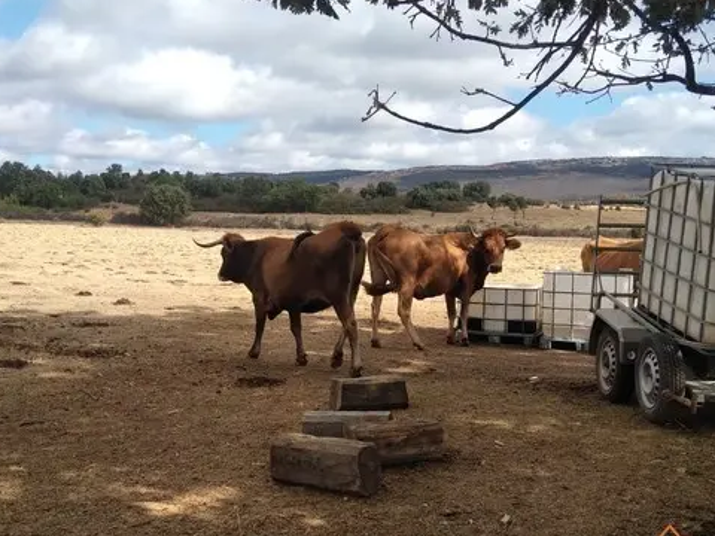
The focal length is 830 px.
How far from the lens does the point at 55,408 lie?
748 centimetres

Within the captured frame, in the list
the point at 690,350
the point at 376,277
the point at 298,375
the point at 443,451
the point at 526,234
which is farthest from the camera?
the point at 526,234

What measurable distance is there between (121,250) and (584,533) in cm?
2639

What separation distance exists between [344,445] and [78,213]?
5292 cm

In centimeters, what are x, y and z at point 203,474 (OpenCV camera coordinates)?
(-105, 141, 572)

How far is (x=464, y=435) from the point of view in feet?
22.0

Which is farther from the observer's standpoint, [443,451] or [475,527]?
[443,451]

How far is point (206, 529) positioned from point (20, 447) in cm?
230

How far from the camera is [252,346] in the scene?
1066 centimetres

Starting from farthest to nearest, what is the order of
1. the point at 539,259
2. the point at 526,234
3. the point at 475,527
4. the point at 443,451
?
the point at 526,234, the point at 539,259, the point at 443,451, the point at 475,527

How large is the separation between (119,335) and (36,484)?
245 inches

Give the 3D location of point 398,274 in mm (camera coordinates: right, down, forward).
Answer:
(601, 98, 12255)

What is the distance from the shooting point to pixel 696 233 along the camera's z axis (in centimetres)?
691

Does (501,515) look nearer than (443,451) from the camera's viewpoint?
Yes

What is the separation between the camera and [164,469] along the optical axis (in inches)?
229

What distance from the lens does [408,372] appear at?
9.62 m

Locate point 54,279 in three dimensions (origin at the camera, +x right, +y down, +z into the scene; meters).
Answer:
(-7.03, 0.26, 19.32)

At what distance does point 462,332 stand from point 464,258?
1.13 meters

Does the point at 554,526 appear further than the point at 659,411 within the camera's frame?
No

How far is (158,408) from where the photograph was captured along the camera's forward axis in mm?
7549

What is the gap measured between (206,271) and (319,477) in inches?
713

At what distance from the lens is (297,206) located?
6044 centimetres

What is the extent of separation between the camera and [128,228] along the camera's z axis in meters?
45.3
